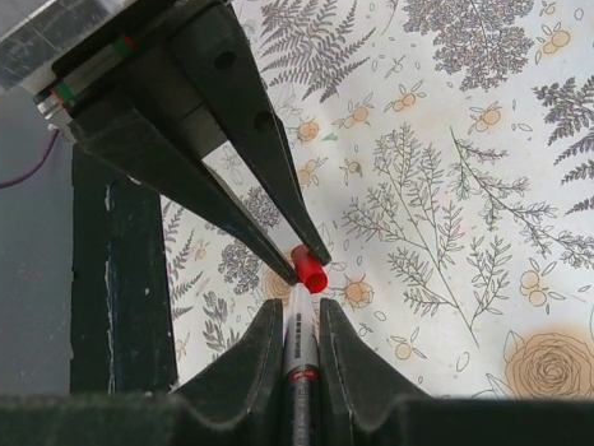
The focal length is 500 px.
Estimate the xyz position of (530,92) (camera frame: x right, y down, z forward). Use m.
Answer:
(0.138, -0.077, 0.294)

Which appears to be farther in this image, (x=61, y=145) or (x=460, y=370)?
(x=61, y=145)

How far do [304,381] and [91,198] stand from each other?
0.480 meters

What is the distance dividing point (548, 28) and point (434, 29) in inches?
3.06

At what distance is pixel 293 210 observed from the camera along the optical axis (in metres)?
0.215

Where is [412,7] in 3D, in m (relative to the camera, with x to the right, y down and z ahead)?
(0.085, -0.160, 0.374)

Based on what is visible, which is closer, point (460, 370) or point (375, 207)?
point (460, 370)

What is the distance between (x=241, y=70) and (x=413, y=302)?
171 millimetres

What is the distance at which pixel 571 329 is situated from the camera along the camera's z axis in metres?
0.233

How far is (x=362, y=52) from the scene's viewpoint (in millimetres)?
385

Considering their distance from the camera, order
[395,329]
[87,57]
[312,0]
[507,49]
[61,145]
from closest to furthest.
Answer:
[87,57]
[395,329]
[507,49]
[312,0]
[61,145]

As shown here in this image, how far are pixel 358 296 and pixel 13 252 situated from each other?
455mm

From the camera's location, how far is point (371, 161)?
1.113ft

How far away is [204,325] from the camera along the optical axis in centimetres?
36.6

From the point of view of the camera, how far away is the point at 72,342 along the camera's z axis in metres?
0.449

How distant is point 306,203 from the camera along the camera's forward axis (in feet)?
1.173

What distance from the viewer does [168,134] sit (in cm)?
18.6

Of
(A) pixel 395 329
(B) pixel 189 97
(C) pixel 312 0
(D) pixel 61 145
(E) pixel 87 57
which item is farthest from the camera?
(D) pixel 61 145

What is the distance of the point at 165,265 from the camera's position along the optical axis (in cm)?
41.8

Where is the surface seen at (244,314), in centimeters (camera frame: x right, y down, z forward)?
(-3.7, 6.4, 34.9)

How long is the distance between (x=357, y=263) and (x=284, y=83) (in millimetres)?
184

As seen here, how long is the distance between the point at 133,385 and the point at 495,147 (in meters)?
0.312

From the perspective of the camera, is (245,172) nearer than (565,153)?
No
